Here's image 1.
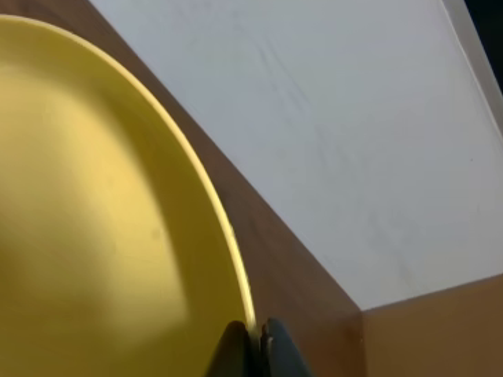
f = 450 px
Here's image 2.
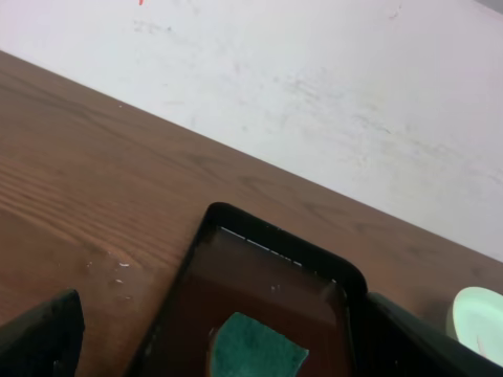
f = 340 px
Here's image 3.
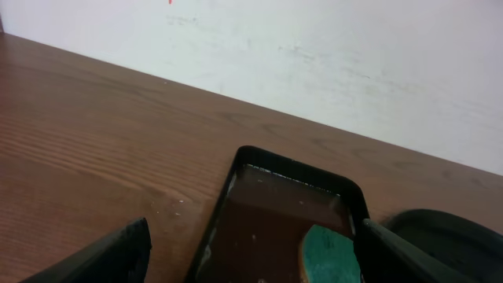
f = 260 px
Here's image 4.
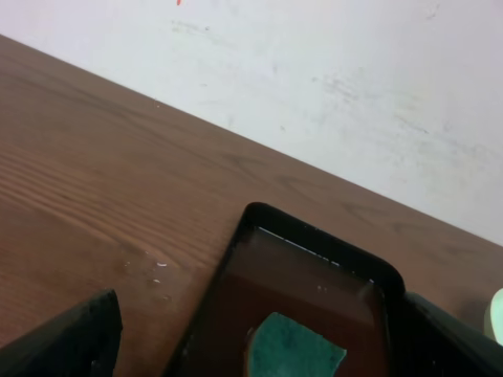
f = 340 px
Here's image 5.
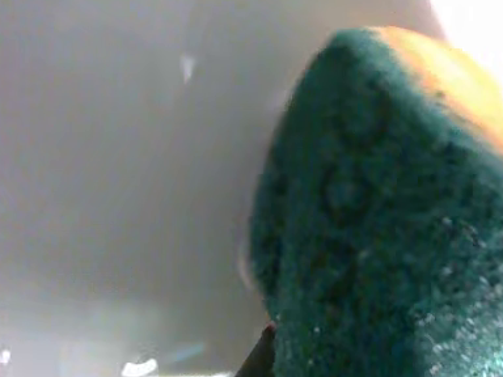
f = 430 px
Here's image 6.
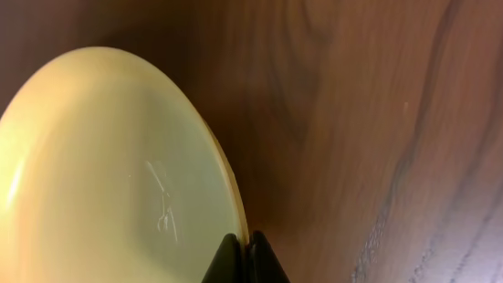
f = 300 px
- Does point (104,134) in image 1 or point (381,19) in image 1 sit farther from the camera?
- point (381,19) in image 1
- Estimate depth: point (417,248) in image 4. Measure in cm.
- 50.8 centimeters
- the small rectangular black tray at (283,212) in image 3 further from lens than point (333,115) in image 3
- no
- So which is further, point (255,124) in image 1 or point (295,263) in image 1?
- point (295,263) in image 1
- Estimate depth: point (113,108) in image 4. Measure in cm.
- 50.2 centimeters
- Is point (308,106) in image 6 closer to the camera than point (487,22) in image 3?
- yes
